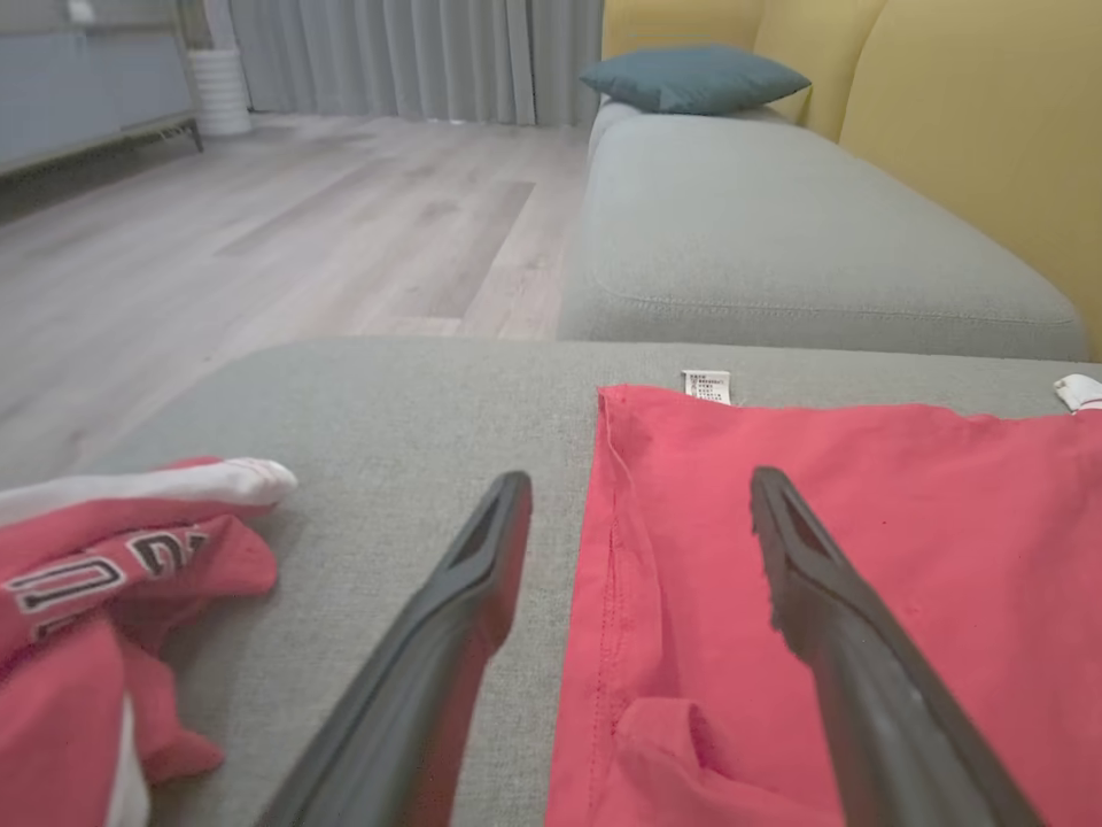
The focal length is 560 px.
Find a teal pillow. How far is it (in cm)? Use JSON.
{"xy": [711, 78], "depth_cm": 143.0}
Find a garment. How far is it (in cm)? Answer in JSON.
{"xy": [57, 570], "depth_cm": 13.2}
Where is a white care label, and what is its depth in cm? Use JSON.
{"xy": [706, 383], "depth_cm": 33.2}
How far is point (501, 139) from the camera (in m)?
2.879
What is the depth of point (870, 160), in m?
1.216
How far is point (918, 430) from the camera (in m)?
0.283
